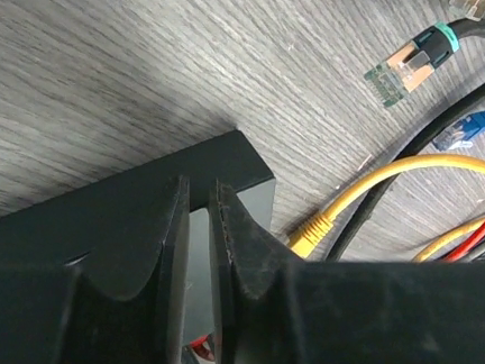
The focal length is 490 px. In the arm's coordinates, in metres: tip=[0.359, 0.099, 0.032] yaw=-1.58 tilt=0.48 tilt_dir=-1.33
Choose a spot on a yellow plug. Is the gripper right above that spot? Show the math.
Yellow plug: pixel (312, 231)
Where the gripper would land: (167, 142)
Error right in the picture ≈ 0.070 m
Error up in the picture ≈ -0.085 m
Picture right, in the arm's axes = (cos(yaw), sin(yaw)) = (cos(-1.58), sin(-1.58)) = (-0.009, -1.000)
Picture up, in the arm's axes = (-sin(yaw), cos(yaw)) = (1.000, -0.009)
Move = error right × picture right + error up × picture up = 0.070 × (-0.009, -1.000) + (-0.085) × (1.000, -0.009) = (-0.086, -0.069) m
New position = tip + move = (0.359, 0.099) + (-0.086, -0.069) = (0.273, 0.030) m
Length of the move = √((-0.086)² + (-0.069)²) = 0.110 m
Lined up (within 0.02 m)? 0.110 ≥ 0.02, so no
